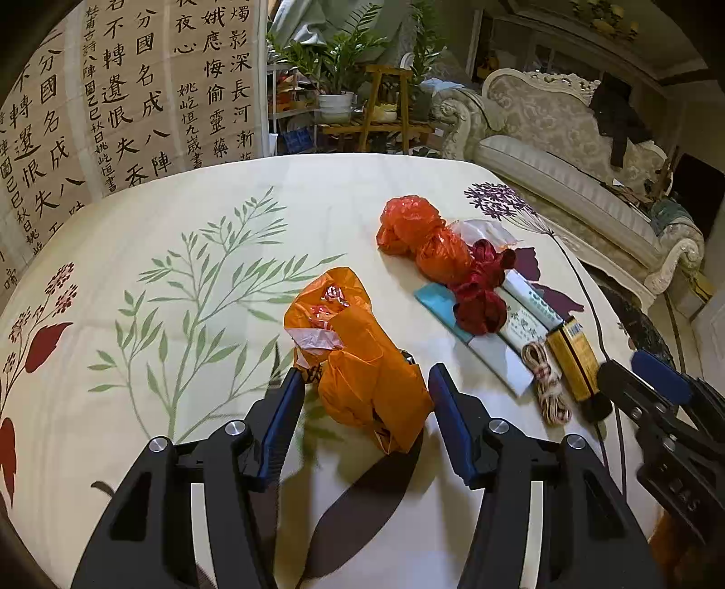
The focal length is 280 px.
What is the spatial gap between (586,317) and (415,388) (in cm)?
18.8

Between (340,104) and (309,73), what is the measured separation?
0.669 feet

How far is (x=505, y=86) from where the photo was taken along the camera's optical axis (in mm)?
1383

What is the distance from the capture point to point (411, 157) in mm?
375

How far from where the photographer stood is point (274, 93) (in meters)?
0.884

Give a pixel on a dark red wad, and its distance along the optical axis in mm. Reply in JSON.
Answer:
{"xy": [483, 295], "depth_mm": 141}

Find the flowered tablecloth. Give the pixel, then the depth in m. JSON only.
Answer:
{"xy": [190, 218], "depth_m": 0.239}

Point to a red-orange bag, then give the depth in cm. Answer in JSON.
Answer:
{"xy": [422, 236], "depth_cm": 18.3}

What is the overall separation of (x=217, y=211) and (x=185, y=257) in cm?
7.4

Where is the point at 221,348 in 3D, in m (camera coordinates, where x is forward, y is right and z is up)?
(0.147, -0.086, -0.026)

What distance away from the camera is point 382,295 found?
7.28 inches

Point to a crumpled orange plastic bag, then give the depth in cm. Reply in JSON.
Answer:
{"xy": [363, 363], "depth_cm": 10.0}

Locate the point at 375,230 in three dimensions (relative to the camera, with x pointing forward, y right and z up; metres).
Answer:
(0.235, 0.008, 0.064)

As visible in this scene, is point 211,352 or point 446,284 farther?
point 446,284

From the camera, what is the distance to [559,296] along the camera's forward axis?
197 mm

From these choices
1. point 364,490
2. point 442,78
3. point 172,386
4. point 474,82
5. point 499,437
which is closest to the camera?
point 499,437

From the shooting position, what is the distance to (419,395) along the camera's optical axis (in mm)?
105

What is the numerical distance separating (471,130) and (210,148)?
130.8 cm

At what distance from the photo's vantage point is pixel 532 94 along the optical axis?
1.288m

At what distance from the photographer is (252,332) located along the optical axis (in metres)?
0.157

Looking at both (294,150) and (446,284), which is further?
(294,150)
